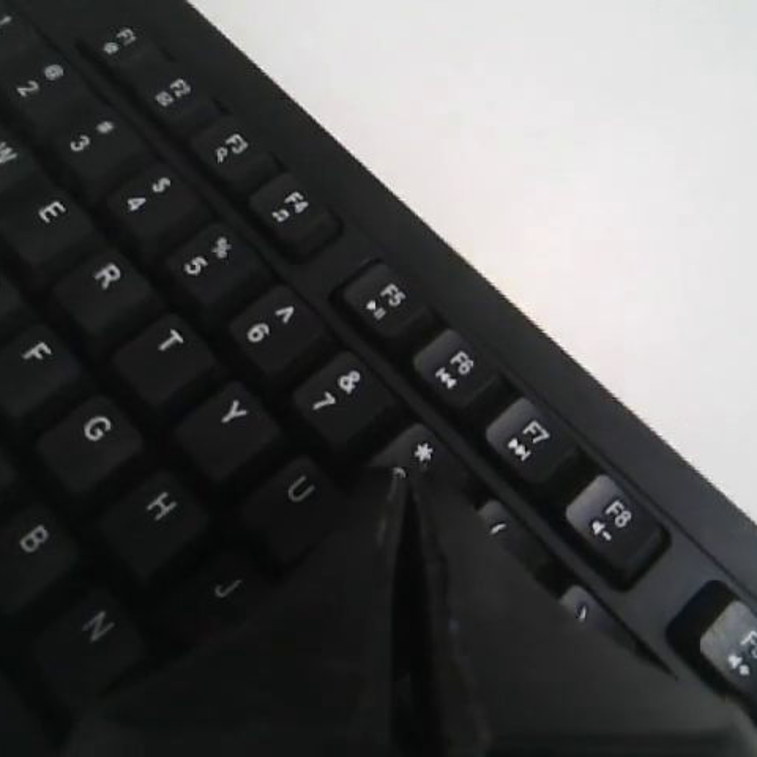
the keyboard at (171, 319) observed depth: 5.8 inches
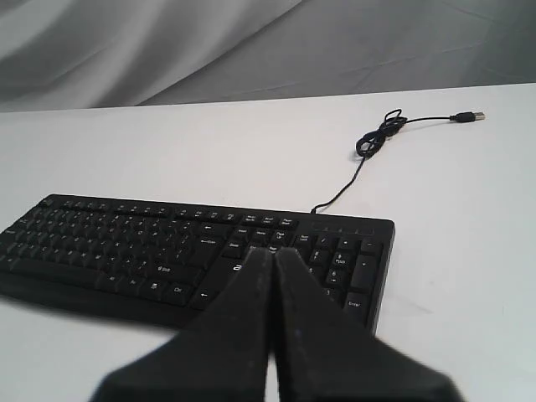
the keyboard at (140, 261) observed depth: 15.3 inches
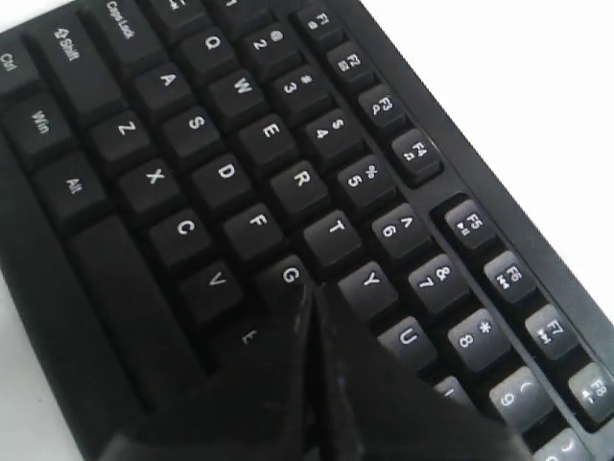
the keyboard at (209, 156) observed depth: 5.9 inches
